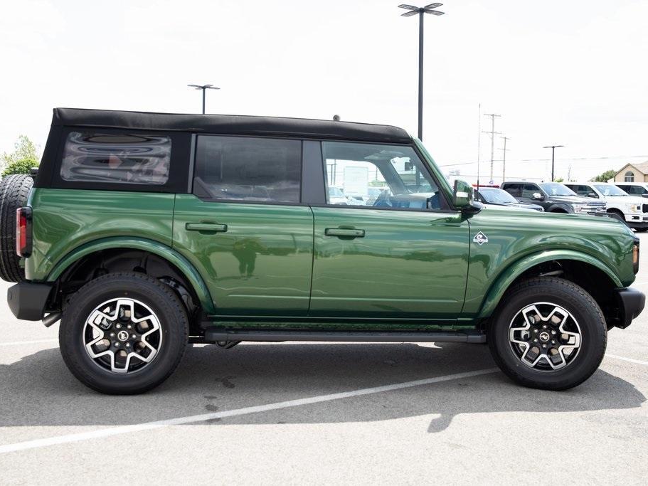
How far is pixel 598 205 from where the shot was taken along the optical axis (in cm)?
2508

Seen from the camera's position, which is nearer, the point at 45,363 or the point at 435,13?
the point at 45,363

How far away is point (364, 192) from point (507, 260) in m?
1.12

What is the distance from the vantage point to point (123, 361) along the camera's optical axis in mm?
4861

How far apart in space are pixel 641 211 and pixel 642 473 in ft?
80.9

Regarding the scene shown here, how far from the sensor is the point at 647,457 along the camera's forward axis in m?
3.78

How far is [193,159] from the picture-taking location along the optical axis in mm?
5050

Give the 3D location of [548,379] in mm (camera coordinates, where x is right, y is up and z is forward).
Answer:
(1573, -959, 5059)

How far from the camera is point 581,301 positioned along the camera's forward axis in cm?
502

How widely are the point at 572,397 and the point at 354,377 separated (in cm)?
157

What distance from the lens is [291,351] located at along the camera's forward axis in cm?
631

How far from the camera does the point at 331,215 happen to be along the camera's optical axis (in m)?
4.97

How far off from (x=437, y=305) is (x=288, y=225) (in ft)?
3.89

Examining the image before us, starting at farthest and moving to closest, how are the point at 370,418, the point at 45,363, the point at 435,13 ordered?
the point at 435,13
the point at 45,363
the point at 370,418

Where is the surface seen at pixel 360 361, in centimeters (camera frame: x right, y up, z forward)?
(30, -98, 600)

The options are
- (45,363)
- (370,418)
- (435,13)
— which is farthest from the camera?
(435,13)

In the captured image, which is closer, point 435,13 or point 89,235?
point 89,235

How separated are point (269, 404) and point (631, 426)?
2.23 m

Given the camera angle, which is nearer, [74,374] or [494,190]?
[74,374]

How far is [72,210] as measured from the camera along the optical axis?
4858mm

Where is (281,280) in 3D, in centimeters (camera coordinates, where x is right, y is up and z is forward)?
(-29, -26, 493)

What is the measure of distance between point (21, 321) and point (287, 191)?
3.92 m

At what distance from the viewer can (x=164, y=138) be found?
5072 millimetres
